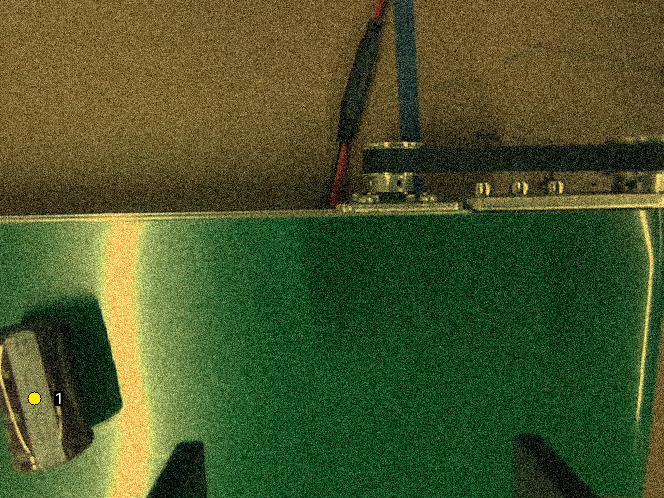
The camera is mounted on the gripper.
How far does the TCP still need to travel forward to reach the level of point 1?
4.1 cm.
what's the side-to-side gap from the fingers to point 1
Left by 12.5 cm.
